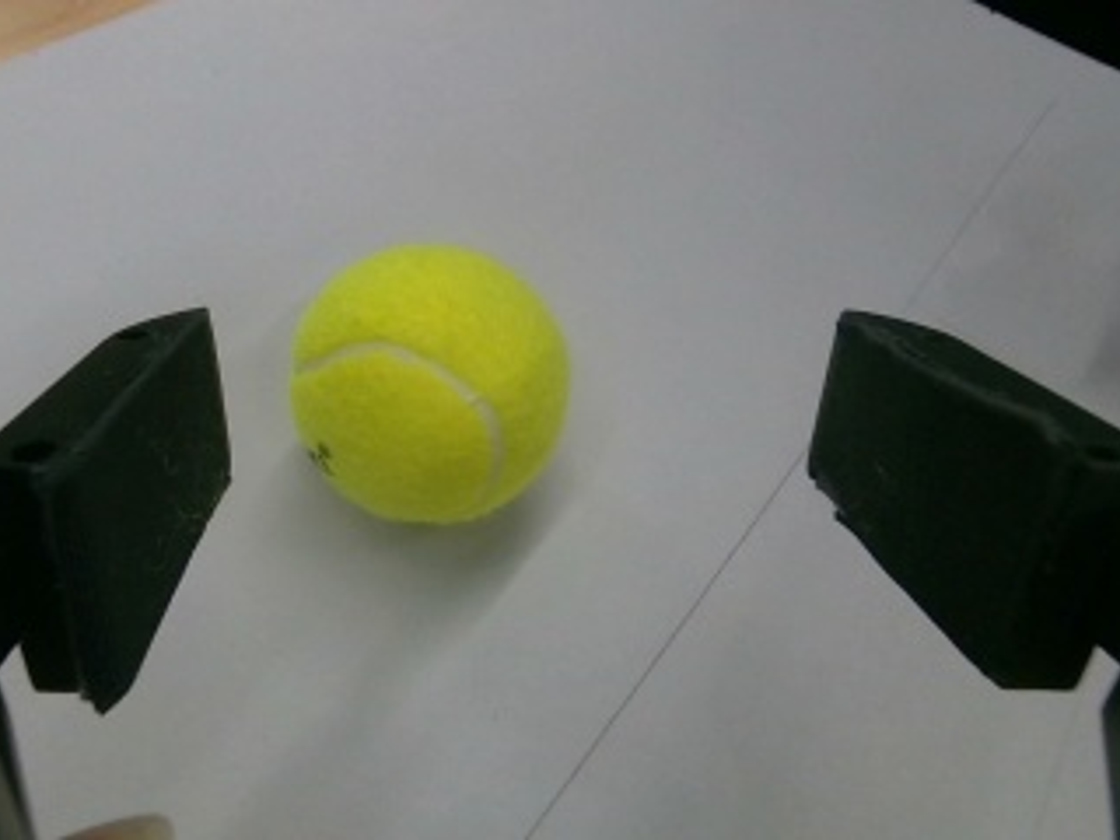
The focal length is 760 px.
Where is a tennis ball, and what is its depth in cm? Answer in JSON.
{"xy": [432, 383], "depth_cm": 15.4}
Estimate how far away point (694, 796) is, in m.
0.171
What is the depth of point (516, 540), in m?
0.199
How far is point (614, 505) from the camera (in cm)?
20.9
